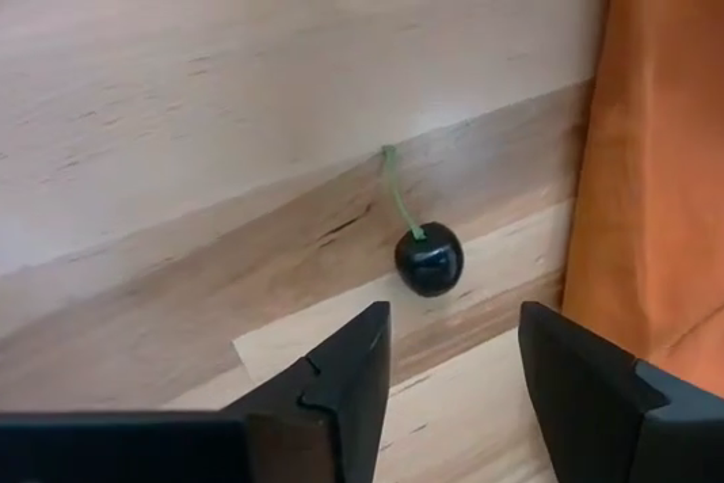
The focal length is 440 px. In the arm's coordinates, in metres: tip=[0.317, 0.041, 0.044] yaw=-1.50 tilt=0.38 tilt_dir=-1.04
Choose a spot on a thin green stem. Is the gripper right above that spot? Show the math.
Thin green stem: pixel (388, 149)
Going straight down, the gripper lands at: (406, 280)
Gap right in the picture ≈ -0.002 m
Gap up in the picture ≈ 0.045 m
Picture right, in the arm's axes = (cos(yaw), sin(yaw)) = (cos(-1.50), sin(-1.50)) = (0.071, -0.997)
Picture up, in the arm's axes = (-sin(yaw), cos(yaw)) = (0.997, 0.071)
Move = gap right · picture right + gap up · picture up = -0.002 · (0.071, -0.997) + 0.045 · (0.997, 0.071) = (0.045, 0.005) m
Target = tip + move = (0.317, 0.041) + (0.045, 0.005) = (0.362, 0.046) m
Length of the move = √(0.045² + 0.005²) = 0.045 m
Lined up (within 0.02 m)? 0.045 ≥ 0.02, so no
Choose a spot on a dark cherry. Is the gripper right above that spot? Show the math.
Dark cherry: pixel (430, 258)
Going straight down, the gripper lands at: (406, 280)
Gap right in the picture ≈ 0.008 m
Gap up in the picture ≈ 0.008 m
Picture right, in the arm's axes = (cos(yaw), sin(yaw)) = (cos(-1.50), sin(-1.50)) = (0.071, -0.997)
Picture up, in the arm's axes = (-sin(yaw), cos(yaw)) = (0.997, 0.071)
Move = gap right · picture right + gap up · picture up = 0.008 · (0.071, -0.997) + 0.008 · (0.997, 0.071) = (0.009, -0.007) m
Target = tip + move = (0.317, 0.041) + (0.009, -0.007) = (0.326, 0.034) m
Length of the move = √(0.009² + (-0.007)²) = 0.011 m
Lined up (within 0.02 m)? 0.011 < 0.02, so yes
